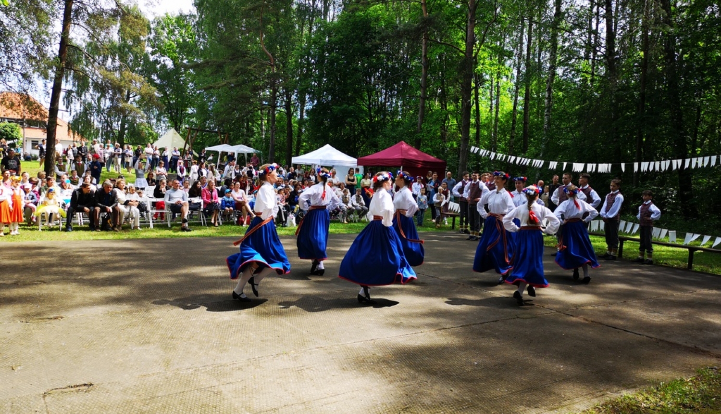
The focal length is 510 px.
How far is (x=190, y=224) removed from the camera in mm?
15391

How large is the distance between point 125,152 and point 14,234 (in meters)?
16.9

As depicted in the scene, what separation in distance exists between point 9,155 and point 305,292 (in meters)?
18.9

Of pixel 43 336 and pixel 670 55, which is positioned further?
pixel 670 55

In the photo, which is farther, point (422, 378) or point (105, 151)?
point (105, 151)

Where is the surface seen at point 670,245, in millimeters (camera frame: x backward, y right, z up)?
(-11586, 7104, -876)

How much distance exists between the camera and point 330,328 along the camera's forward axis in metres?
5.68

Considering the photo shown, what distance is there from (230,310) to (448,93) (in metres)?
32.6

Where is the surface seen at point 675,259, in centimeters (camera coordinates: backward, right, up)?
(-1260, 786, -130)

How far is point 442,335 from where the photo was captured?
5.57 metres

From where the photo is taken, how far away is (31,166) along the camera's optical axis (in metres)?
27.4

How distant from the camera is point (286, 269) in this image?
665 cm

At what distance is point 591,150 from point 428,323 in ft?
56.3

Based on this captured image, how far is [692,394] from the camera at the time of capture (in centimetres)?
428

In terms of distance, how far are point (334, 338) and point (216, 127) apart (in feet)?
112

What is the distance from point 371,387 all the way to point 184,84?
51.7 m

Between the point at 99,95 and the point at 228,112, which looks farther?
the point at 228,112

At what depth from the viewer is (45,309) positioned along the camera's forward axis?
5914mm

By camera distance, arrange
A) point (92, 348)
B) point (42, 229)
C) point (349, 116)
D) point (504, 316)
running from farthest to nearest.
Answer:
point (349, 116)
point (42, 229)
point (504, 316)
point (92, 348)

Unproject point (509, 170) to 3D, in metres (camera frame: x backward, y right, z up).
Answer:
(-28.28, 8.33, 2.06)

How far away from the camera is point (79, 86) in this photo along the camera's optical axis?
17.2 metres

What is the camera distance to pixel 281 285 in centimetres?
781

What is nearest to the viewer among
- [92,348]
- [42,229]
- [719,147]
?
[92,348]
